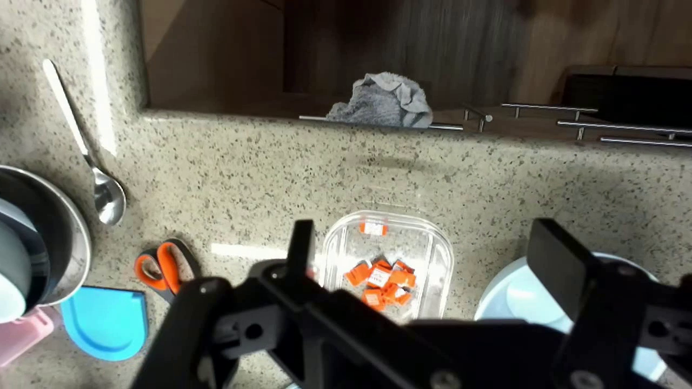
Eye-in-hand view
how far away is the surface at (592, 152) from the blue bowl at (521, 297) 0.17m.
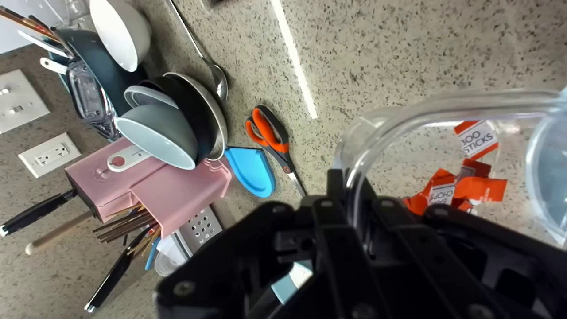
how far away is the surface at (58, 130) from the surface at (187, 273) 0.91m.
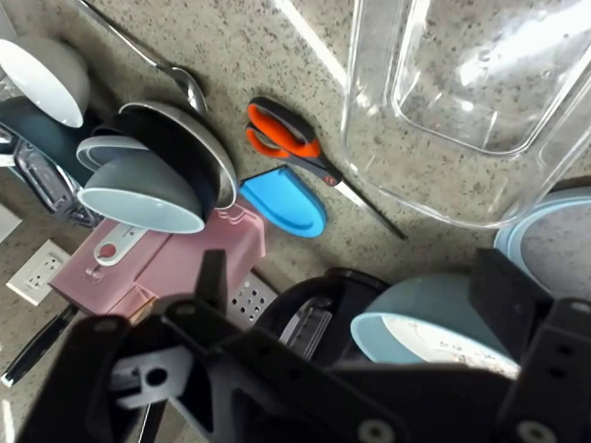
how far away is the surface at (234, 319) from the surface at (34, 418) 0.69m.
